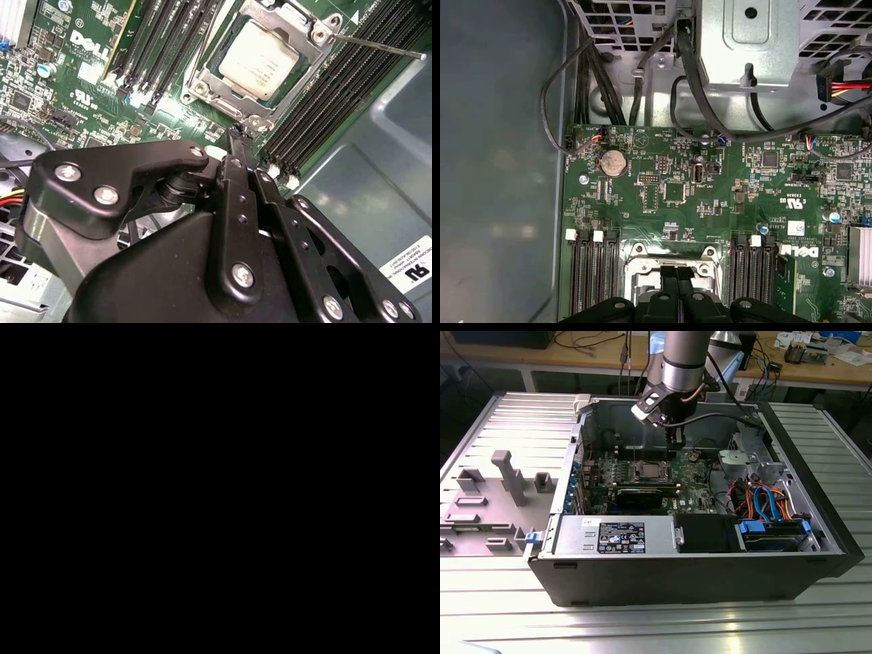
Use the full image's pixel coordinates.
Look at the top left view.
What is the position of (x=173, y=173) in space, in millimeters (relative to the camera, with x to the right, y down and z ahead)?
(-17, 5, 107)

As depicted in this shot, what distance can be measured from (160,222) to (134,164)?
199 millimetres

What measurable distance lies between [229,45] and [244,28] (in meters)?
0.01

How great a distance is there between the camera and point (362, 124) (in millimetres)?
199

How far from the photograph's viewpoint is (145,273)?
0.06m

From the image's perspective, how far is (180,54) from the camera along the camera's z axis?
178 millimetres

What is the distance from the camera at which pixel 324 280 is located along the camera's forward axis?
2.91 inches

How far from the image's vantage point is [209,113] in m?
0.20

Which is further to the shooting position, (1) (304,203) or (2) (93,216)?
(1) (304,203)

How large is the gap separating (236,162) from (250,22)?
9.4 cm

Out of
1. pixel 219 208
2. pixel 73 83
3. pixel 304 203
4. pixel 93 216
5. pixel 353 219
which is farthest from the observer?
pixel 73 83

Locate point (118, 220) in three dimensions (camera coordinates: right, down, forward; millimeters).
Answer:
(-25, 16, 69)

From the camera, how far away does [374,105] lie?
198mm

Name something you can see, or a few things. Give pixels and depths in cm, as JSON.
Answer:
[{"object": "cpu cover", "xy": [222, 91], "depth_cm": 18.6}, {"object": "thin locking lever", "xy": [378, 45], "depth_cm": 13.2}]

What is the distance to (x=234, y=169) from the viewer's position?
119mm

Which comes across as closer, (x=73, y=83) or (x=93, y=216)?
(x=93, y=216)

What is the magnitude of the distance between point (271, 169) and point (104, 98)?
13.6 centimetres

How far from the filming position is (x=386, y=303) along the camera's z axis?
0.08m
